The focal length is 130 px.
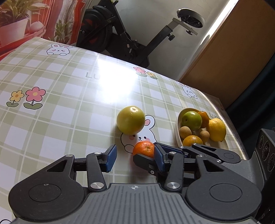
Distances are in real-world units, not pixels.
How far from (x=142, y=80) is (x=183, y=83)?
0.38 m

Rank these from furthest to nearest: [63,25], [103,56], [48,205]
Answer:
[63,25] > [103,56] > [48,205]

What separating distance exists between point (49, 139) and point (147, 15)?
4.114 feet

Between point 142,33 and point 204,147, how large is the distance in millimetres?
1221

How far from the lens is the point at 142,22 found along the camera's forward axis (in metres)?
1.02

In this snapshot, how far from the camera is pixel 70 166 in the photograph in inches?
2.81

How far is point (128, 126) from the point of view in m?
0.19

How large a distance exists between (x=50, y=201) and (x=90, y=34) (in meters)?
1.17

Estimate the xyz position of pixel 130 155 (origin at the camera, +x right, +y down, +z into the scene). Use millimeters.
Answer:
(-11, 65, 190)

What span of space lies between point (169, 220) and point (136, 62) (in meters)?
1.04

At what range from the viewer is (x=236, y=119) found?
1.776 feet

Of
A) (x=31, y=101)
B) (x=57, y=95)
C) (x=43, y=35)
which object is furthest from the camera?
(x=43, y=35)

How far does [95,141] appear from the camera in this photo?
179mm

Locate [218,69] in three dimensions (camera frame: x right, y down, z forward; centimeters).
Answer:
(39.9, -21.0, 51.8)

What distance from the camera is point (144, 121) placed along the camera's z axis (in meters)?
0.20

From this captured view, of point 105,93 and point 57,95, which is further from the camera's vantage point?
point 105,93

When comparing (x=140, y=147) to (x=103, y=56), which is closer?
(x=140, y=147)

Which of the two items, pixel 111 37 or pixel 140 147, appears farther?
pixel 111 37

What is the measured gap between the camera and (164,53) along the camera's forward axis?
1149 millimetres

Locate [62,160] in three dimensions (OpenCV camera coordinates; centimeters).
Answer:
(-5.4, 3.4, 7.8)

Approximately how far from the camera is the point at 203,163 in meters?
0.08

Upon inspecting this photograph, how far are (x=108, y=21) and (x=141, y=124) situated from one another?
0.96 m

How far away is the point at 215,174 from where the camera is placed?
0.196 feet
